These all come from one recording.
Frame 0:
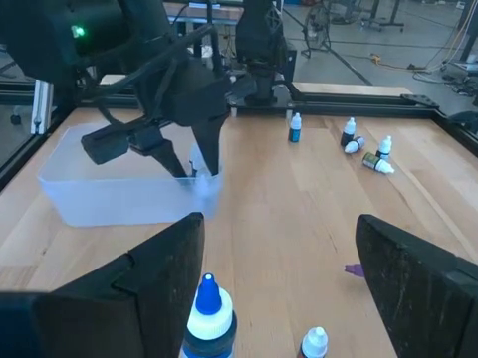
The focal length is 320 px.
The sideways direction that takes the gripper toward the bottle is right.
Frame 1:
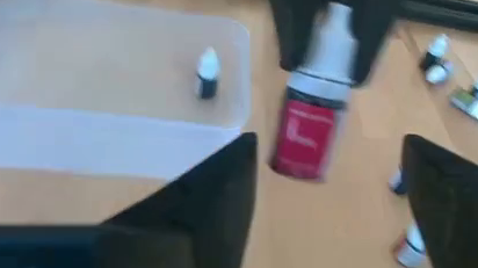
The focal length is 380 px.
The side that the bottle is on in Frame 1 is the right.
